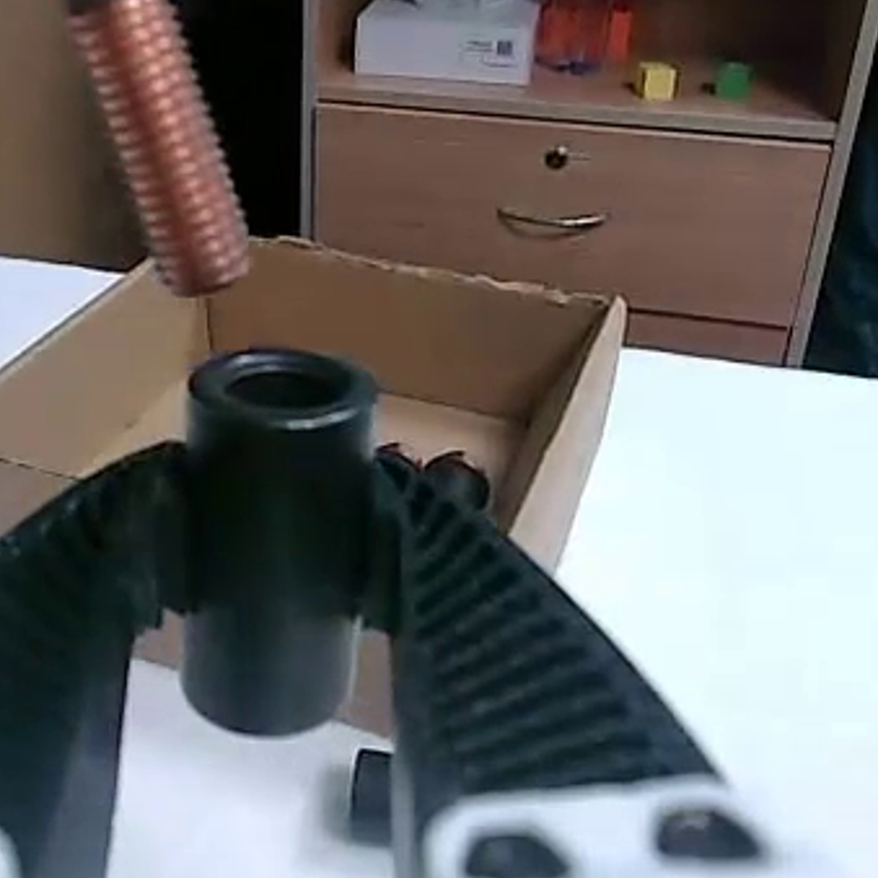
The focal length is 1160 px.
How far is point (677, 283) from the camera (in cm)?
141.8
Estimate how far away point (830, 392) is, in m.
0.462
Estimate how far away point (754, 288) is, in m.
1.397
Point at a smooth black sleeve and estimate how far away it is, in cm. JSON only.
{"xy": [283, 467], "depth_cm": 12.2}
